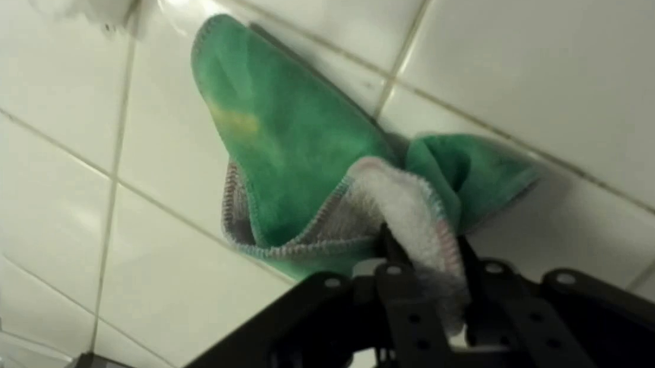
Input: Which is farther away in this picture, the spot at [193, 326] or the spot at [326, 185]?
Output: the spot at [193, 326]
Input: Which is farther away in this picture, the spot at [378, 8] or the spot at [98, 19]?
Output: the spot at [98, 19]
Input: Work out how far the green cloth towel at [312, 150] is from the camera's viewpoint. Round it.
Output: 16 cm
Input: From the camera, how far is the spot at [521, 201]? Round it.
Output: 16 cm
Input: The spot at [193, 326] from the spot at [328, 183], distance? Round it.
Output: 14 cm
